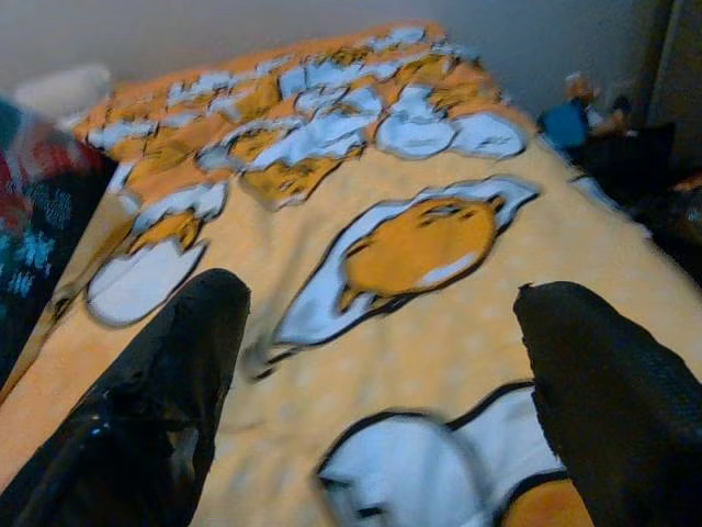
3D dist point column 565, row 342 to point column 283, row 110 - 77.9 cm
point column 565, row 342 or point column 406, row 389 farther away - Point column 406, row 389
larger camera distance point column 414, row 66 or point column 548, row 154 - Point column 414, row 66
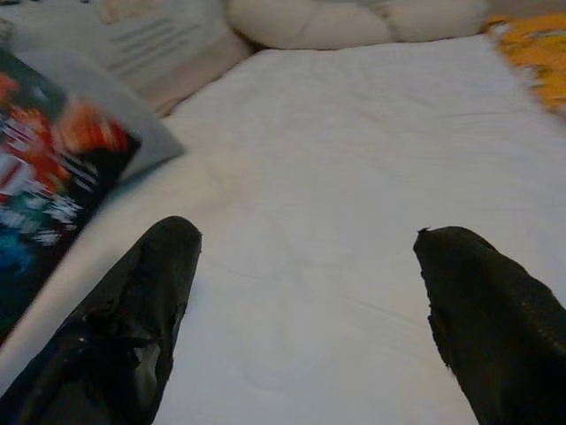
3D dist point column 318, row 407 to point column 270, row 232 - 20.3 cm
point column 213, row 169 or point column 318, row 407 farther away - Point column 213, row 169
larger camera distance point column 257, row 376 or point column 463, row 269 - Point column 257, row 376
